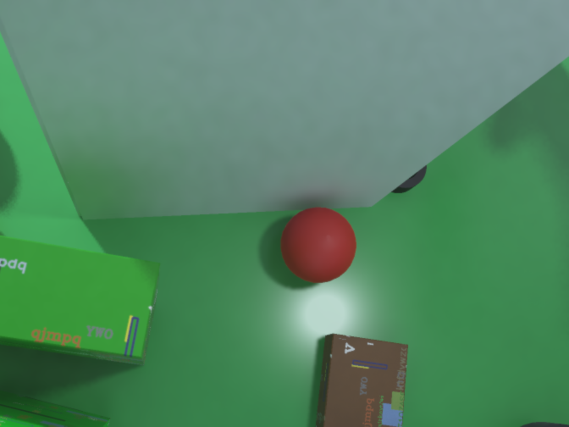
> quick check: the box near x=26, y=293 or the spot at pixel x=327, y=241 closer to cam?
the box near x=26, y=293
> How far back from the lens is the ball near x=318, y=245?
about 532 mm
> Need the camera-distance difference: the spot at pixel x=427, y=170 minus the spot at pixel x=96, y=123.
about 287 mm
> Any idea how far the box near x=26, y=293 is from the spot at pixel x=427, y=170?
about 423 mm
> What's the range from the camera to the spot at pixel x=400, y=358?
about 562 mm
> Work out how far the spot at pixel x=88, y=82 is from the camera's viewpoint.
about 306 mm
> how far apart the ball near x=318, y=245 and the spot at pixel x=327, y=241
about 8 mm
